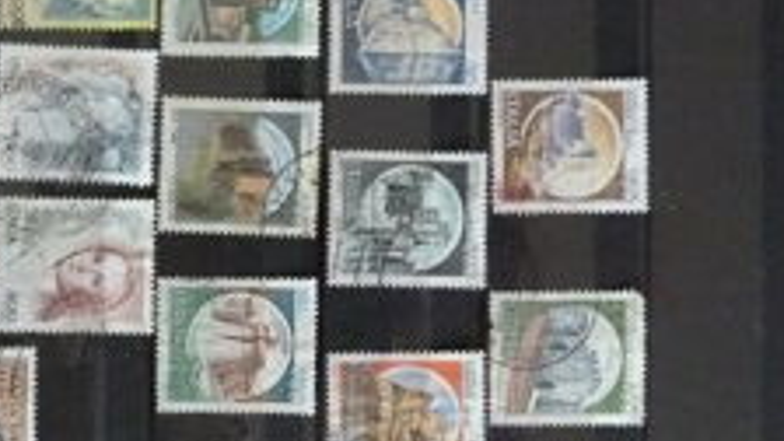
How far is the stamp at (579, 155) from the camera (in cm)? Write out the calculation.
Edge pixels: (491, 146), (648, 146)
Real size ≈ 3.0 cm
Apparent size = 648 - 491 = 157 px
Focal length ≈ 1210 px
Distance = focal length · real size / apparent size = 1210 · 3.0 / 157 = 23.1 cm
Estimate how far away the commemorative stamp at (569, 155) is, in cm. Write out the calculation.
Edge pixels: (491, 146), (647, 146)
Real size ≈ 3.0 cm
Apparent size = 647 - 491 = 156 px
Distance = focal length · real size / apparent size = 1210 · 3.0 / 156 = 23.3 cm
